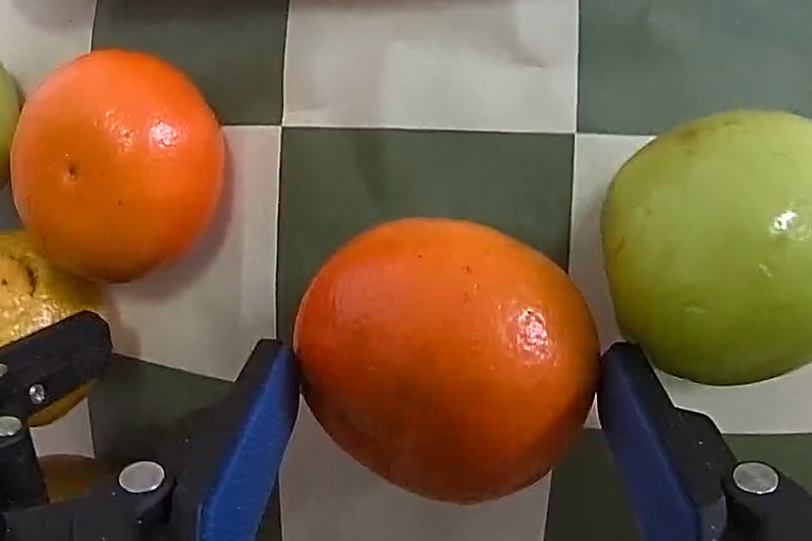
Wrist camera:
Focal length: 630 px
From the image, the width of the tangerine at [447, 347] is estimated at 6 cm.
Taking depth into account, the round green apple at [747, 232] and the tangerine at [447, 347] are 5 cm apart.
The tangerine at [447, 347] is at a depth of 10 cm.
